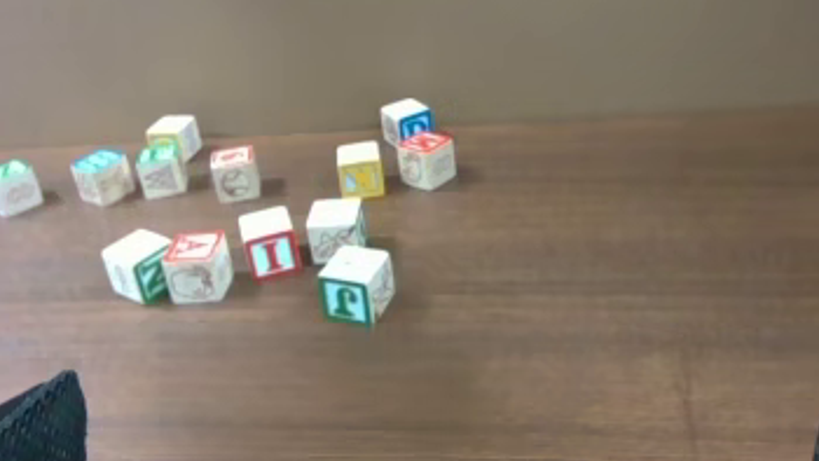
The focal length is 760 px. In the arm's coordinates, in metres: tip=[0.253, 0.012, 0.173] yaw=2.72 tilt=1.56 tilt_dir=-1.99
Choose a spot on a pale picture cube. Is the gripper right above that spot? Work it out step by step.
Pale picture cube: pixel (356, 281)
Going straight down, the gripper lands: below the picture
Gap right in the picture ≈ -0.065 m
Gap up in the picture ≈ 0.258 m
Picture right, in the arm's axes = (cos(yaw), sin(yaw)) = (cos(2.72), sin(2.72)) = (-0.912, 0.409)
Picture up, in the arm's axes = (-sin(yaw), cos(yaw)) = (-0.409, -0.912)
Move = gap right × picture right + gap up × picture up = -0.065 × (-0.912, 0.409) + 0.258 × (-0.409, -0.912) = (-0.046, -0.262) m
Target = tip + move = (0.253, 0.012) + (-0.046, -0.262) = (0.207, -0.250) m
Length of the move = √((-0.046)² + (-0.262)²) = 0.266 m
Lined up (within 0.02 m)? 0.266 ≥ 0.02, so no
